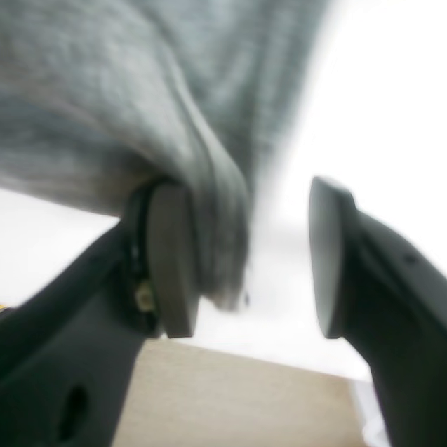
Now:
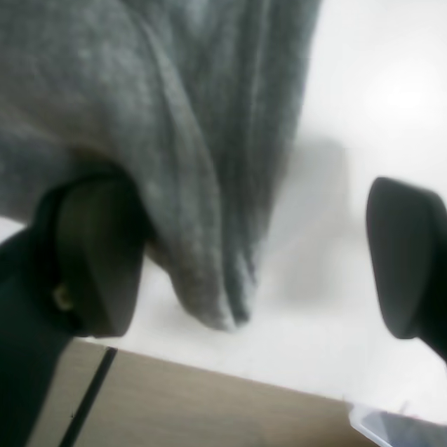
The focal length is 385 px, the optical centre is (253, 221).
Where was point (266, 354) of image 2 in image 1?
[288, 332]
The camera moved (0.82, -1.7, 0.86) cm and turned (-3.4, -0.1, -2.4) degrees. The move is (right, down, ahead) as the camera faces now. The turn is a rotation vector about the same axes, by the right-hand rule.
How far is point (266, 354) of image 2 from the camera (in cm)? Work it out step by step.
Match in image 1: (288, 332)
Lens distortion: small
Without the rotation = (288, 332) rotated by (3.4, 0.1, 2.4) degrees = (284, 309)
Parallax in y = 309 - 354 = -45 px
Pixels from centre = 309 - 221 = 88 px
Depth = (focal length * move down - pixels from centre * move ahead) / parallax = (385 * (-1.7) - 88 * 0.86) / (-45) = (-654.5 - 75.68) / (-45) = -730.18 / (-45) = 16.2 cm
